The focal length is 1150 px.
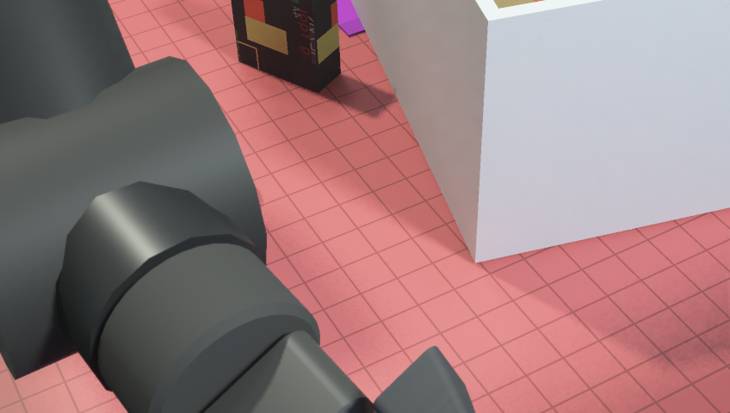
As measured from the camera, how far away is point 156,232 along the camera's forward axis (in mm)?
406

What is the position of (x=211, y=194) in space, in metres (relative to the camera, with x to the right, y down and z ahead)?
(-0.058, -0.004, 0.436)

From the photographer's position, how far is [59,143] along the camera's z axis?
0.424 metres

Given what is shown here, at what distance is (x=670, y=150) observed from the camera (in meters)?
0.656

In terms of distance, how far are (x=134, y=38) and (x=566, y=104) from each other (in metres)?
0.378

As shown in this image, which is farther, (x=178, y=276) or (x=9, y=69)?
(x=9, y=69)

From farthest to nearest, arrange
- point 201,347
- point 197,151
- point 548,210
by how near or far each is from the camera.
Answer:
point 548,210
point 197,151
point 201,347

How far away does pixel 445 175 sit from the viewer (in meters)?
0.704

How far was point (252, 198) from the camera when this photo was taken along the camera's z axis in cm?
44.4

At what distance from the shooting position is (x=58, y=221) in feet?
1.359

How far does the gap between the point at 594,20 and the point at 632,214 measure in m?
0.152

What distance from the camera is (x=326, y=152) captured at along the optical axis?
2.482 ft

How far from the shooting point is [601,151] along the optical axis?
0.643 metres

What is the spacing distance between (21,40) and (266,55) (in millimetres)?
376

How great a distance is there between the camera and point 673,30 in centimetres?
59.6

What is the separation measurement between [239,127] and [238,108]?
21mm

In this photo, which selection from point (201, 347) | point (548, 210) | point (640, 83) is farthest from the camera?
point (548, 210)

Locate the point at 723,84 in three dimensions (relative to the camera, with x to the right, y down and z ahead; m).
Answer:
(0.197, -0.067, 0.633)

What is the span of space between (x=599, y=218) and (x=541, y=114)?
0.098 metres

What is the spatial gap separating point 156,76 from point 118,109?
0.94 inches

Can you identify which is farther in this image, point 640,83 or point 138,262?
point 640,83

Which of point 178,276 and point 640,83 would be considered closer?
point 178,276

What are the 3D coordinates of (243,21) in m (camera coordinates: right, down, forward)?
(-0.085, -0.129, 0.802)
